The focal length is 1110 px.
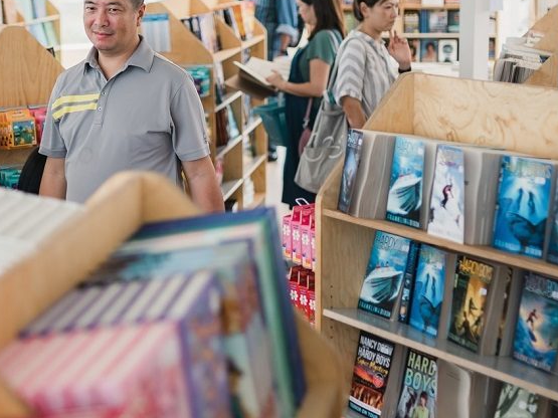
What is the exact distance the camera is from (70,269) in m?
1.60

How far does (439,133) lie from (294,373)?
199 cm

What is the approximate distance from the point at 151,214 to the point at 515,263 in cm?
143

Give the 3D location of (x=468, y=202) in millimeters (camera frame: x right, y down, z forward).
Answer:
(533, -19, 3153)

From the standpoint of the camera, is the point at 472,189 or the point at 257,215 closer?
the point at 257,215

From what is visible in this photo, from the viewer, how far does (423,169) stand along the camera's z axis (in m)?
3.30

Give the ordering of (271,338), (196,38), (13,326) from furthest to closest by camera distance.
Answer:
(196,38) > (271,338) > (13,326)

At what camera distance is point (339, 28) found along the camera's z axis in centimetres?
623

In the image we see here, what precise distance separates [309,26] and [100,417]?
5.40 meters

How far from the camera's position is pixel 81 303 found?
152 cm

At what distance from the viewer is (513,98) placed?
11.1ft

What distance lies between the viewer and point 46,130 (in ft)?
11.9

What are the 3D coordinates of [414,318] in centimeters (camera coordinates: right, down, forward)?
(41, 33, 341)

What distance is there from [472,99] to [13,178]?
92.8 inches

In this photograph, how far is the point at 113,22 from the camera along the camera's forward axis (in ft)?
11.0

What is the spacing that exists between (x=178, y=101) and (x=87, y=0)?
41 cm

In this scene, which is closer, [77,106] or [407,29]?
[77,106]

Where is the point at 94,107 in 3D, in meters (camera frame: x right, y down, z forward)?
(-0.58, -0.32, 3.46)

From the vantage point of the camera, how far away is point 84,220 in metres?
1.64

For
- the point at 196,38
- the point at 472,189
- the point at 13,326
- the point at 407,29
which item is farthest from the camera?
the point at 407,29

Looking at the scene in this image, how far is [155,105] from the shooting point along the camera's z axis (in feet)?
11.1

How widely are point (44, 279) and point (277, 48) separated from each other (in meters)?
9.46

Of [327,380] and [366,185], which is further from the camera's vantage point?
[366,185]
